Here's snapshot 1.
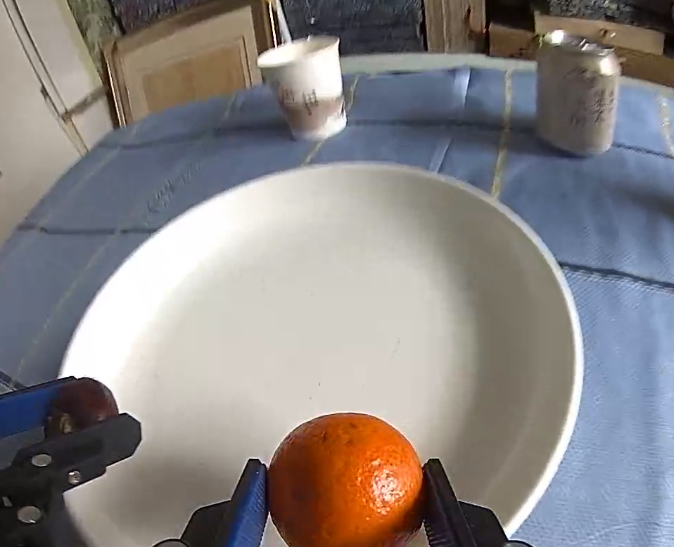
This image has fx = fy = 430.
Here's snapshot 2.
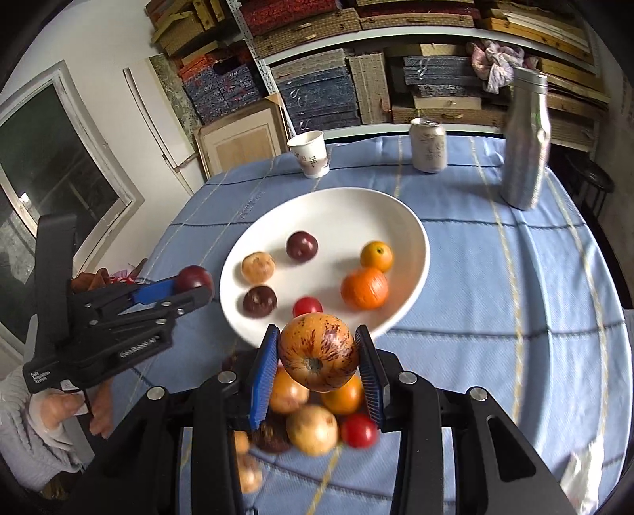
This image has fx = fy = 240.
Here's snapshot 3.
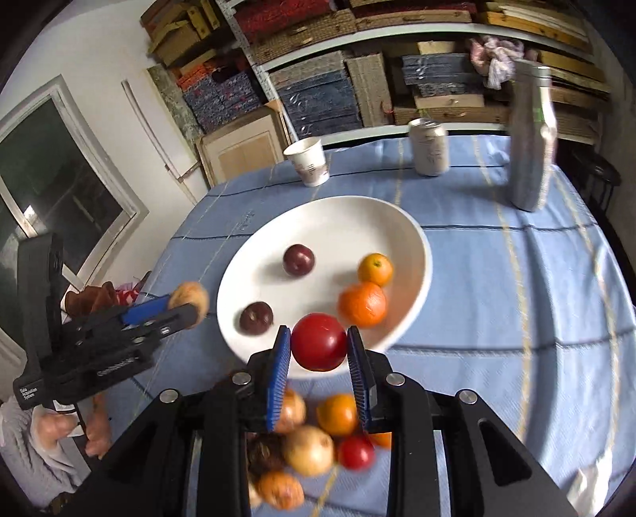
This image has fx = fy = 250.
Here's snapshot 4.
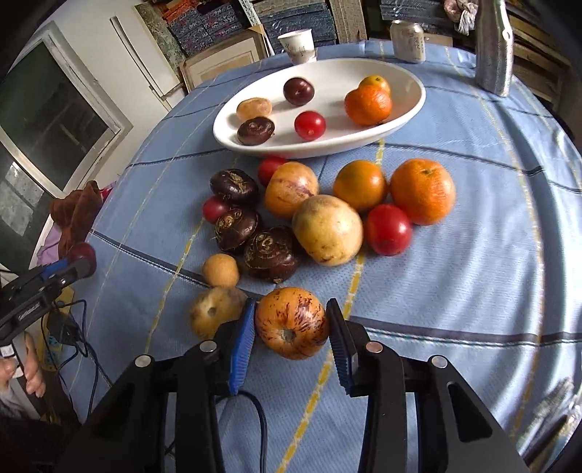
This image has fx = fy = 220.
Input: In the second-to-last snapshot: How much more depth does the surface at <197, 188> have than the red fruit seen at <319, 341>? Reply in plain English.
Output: It's 52.1 in deeper.
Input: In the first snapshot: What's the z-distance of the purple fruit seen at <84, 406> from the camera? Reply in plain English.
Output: Roughly 5.8 in.
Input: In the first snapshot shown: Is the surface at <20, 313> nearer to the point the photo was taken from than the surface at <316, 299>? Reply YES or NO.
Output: NO
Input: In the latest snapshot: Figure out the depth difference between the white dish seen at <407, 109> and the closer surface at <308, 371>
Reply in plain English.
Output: It's 1.5 in farther away.
